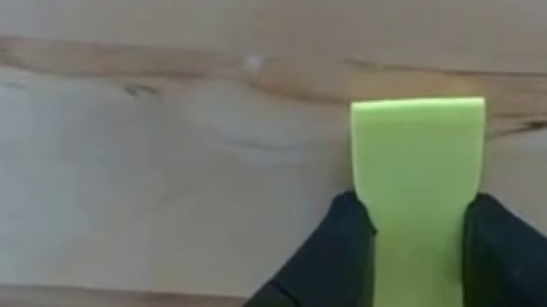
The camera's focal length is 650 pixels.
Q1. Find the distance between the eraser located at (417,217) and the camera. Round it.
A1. Estimated at 4 in.

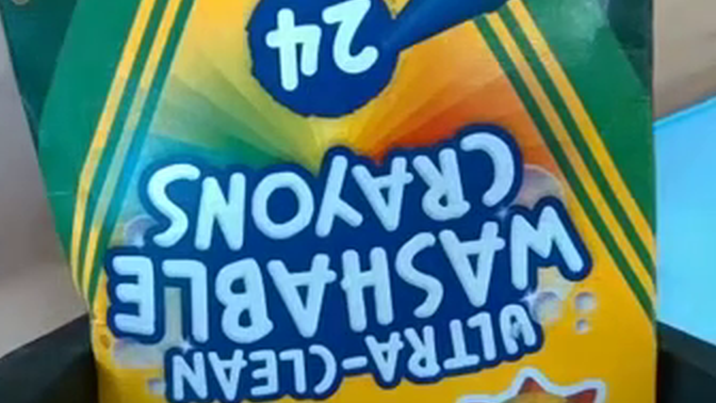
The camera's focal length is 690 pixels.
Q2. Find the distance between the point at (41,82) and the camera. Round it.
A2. Estimated at 3 in.

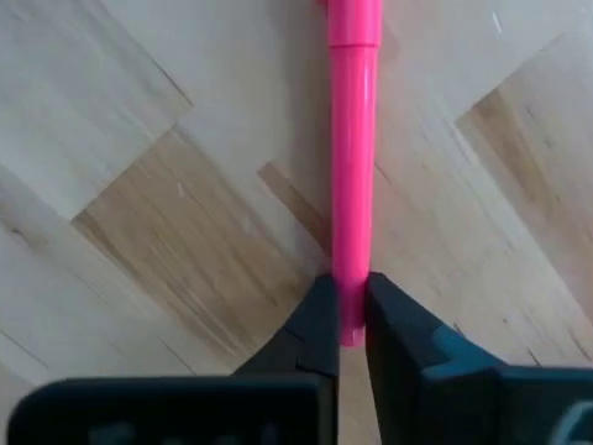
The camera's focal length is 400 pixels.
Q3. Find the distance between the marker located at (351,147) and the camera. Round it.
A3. Estimated at 3 in.

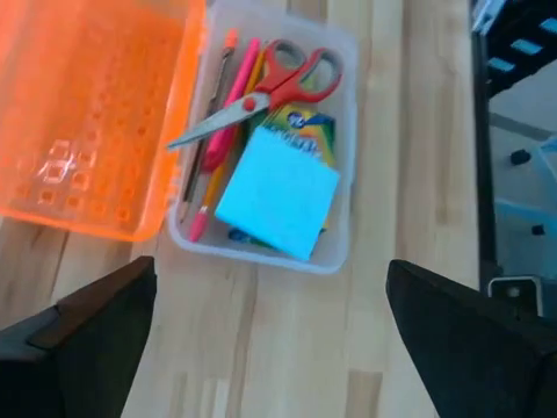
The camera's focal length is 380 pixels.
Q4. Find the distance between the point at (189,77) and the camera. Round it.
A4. Estimated at 13 in.

